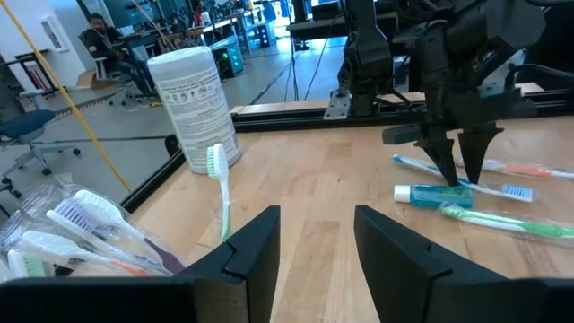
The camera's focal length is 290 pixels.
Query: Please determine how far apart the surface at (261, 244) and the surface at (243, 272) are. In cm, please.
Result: 1.4 cm
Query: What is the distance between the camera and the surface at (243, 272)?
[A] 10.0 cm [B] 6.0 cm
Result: [B]
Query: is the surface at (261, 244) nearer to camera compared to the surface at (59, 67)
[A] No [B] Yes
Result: [B]
